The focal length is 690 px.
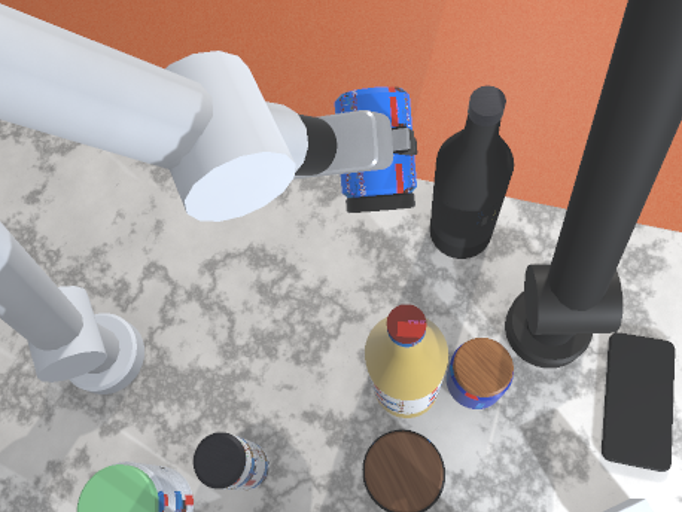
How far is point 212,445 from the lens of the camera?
0.673 meters

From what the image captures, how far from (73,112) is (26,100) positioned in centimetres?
2.4

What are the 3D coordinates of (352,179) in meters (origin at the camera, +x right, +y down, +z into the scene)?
(0.010, -0.073, 0.653)

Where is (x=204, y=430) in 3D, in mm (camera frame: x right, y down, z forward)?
(-161, 207, 811)

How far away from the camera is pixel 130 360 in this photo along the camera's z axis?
0.811 meters

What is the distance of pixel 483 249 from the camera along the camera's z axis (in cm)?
84.7

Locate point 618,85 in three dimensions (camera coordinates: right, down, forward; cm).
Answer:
(17.7, -10.9, 44.7)

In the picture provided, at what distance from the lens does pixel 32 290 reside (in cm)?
57.6

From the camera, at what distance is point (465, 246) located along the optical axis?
81.1 centimetres

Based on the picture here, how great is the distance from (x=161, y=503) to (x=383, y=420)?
0.858 ft

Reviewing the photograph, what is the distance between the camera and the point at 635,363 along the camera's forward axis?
78.9 cm

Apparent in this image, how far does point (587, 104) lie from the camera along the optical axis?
62.48 inches

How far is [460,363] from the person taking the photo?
2.347ft

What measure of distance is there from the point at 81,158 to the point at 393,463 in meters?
0.611

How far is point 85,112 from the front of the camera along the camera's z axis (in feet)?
1.138
